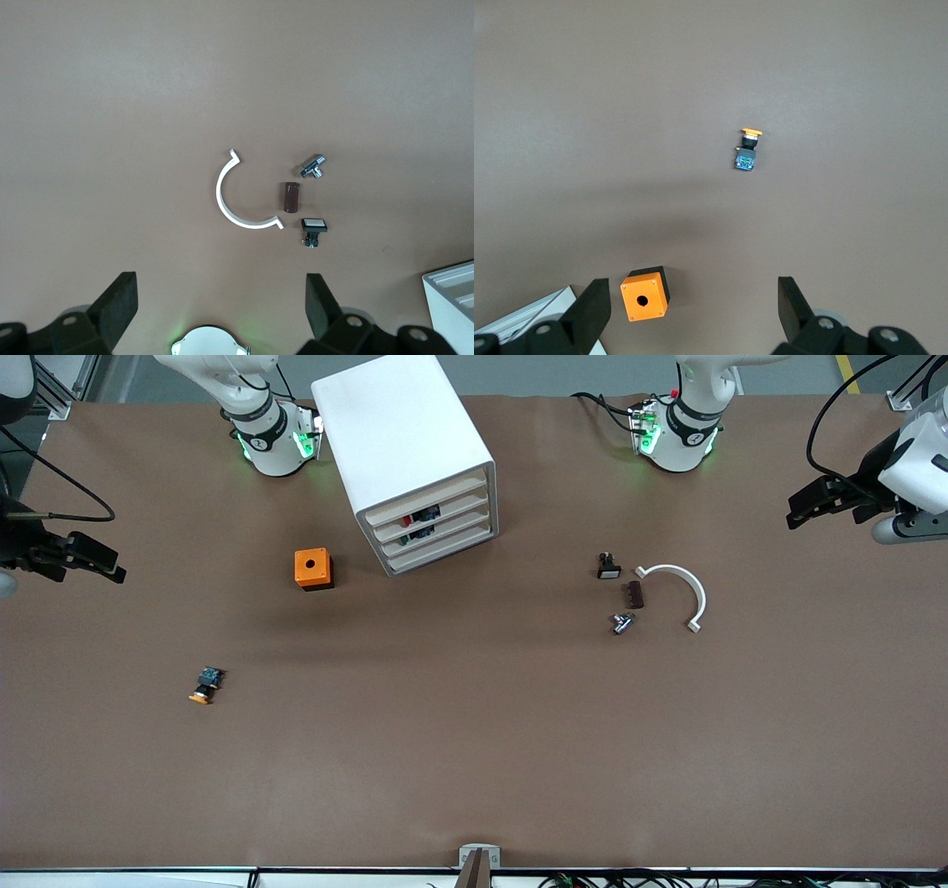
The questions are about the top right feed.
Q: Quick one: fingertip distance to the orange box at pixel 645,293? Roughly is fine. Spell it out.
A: forty-three centimetres
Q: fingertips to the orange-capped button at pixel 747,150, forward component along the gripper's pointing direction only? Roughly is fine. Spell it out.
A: thirty-eight centimetres
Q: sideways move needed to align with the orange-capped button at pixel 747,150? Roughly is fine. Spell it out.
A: eight centimetres to the right
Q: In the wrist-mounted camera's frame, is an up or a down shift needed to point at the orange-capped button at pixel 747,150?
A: up
